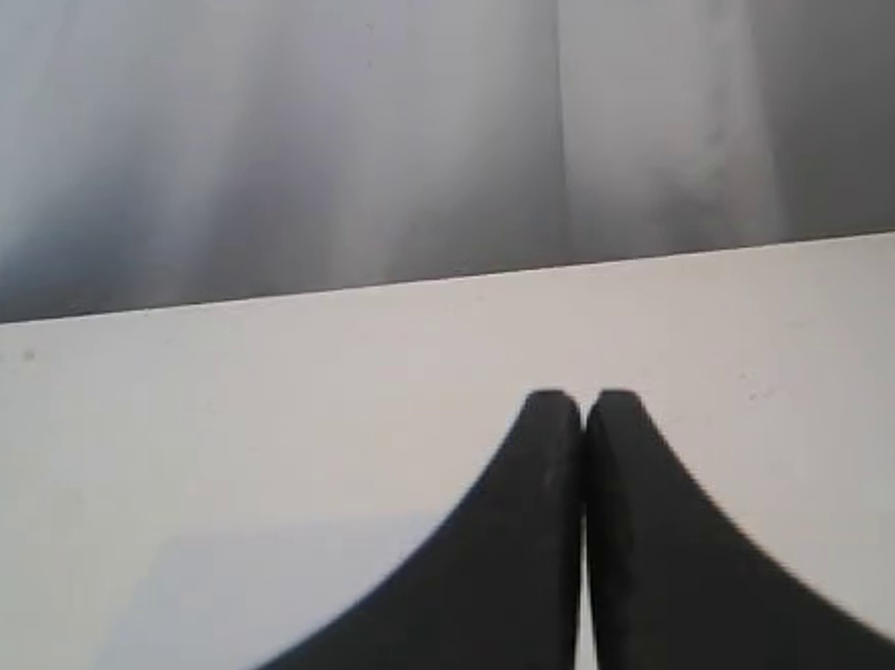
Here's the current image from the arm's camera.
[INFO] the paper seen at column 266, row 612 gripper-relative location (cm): left 13.7, then down 24.8, then forward 27.5
